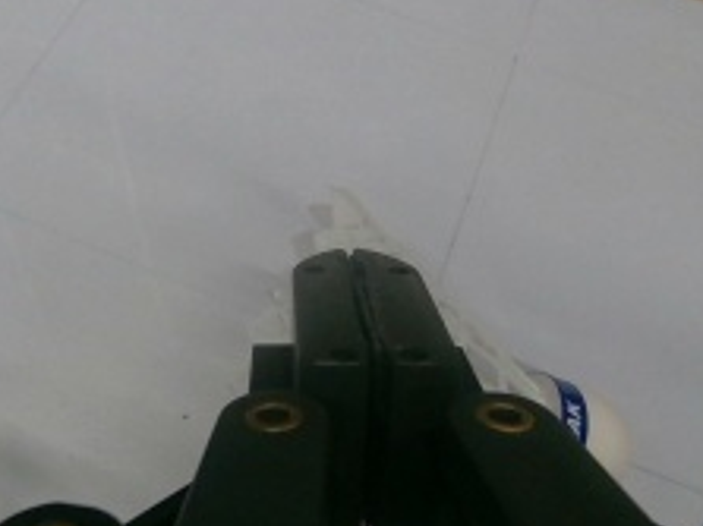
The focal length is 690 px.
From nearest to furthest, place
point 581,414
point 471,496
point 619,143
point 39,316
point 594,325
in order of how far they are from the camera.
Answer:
point 471,496 < point 581,414 < point 39,316 < point 594,325 < point 619,143

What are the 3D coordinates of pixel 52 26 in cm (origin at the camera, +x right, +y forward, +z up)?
(-8.3, 18.6, 6.6)

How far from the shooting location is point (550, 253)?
180 mm

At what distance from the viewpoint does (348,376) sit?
82 millimetres

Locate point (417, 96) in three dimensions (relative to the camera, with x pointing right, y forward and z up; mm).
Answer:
(18, 195, 46)

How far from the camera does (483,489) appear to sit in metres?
0.06

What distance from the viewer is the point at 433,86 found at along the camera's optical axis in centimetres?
19.7

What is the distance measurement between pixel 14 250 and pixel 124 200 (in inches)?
1.13

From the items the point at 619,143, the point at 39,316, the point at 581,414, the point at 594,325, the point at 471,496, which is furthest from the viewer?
the point at 619,143

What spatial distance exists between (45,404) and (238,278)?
52 millimetres

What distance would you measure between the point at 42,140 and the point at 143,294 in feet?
0.17

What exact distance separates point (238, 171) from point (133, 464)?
7.7 cm

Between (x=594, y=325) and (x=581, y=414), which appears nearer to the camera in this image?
(x=581, y=414)

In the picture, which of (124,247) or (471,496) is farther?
(124,247)

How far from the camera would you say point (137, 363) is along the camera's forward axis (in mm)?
151

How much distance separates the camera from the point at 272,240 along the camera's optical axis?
16.9 cm

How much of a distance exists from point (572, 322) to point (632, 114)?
70 mm

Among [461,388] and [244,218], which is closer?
[461,388]

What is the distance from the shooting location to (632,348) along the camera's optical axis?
0.567ft

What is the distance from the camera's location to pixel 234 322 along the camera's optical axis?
159mm

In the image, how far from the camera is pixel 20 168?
0.546 ft

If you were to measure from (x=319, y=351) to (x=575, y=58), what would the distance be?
0.16 metres

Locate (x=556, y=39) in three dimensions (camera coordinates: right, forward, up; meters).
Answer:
(0.060, 0.212, 0.066)
